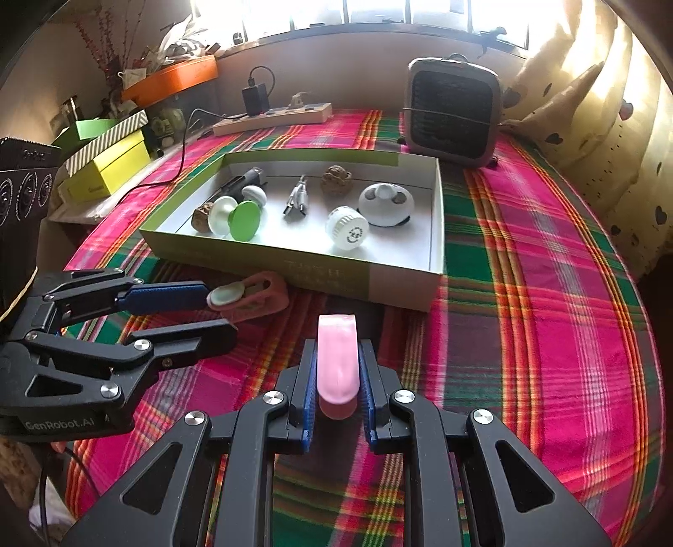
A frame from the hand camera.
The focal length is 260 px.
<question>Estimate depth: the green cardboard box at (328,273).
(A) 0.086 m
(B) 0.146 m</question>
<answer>(B) 0.146 m</answer>
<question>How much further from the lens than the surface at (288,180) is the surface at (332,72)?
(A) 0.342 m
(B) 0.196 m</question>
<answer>(B) 0.196 m</answer>
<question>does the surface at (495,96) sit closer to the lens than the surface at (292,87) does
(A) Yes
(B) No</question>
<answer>(A) Yes</answer>
